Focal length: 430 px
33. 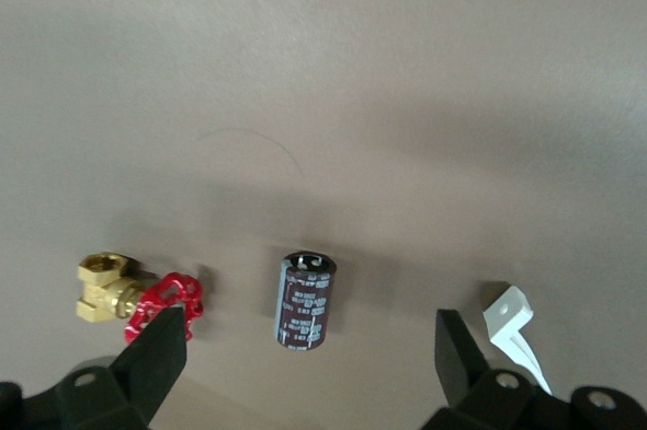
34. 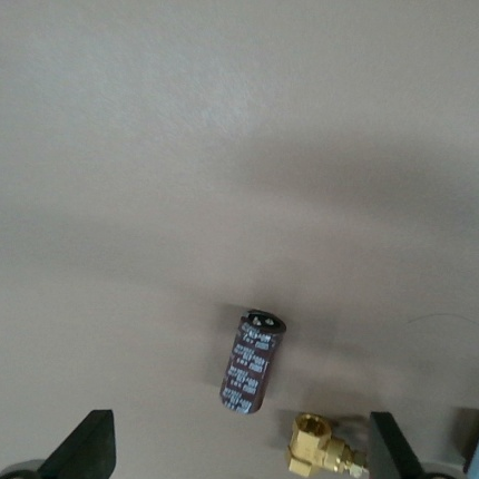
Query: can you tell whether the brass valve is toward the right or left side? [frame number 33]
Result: Left.
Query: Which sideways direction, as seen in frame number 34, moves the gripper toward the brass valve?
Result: Right.
